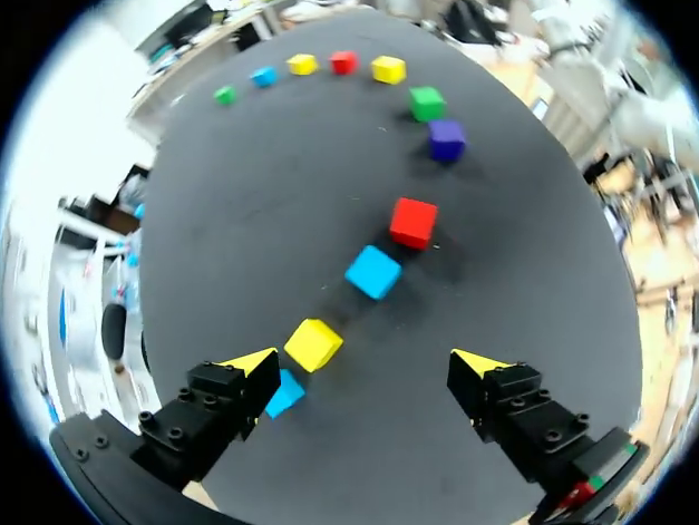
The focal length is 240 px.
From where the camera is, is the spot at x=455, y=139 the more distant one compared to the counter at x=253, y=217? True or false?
False
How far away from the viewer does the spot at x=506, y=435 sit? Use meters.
0.043 meters
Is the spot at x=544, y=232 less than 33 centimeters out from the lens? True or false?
True
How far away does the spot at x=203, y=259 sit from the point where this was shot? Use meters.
0.254 meters
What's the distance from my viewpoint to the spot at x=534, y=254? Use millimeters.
167 millimeters
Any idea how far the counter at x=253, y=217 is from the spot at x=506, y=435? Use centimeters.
27.5 centimeters
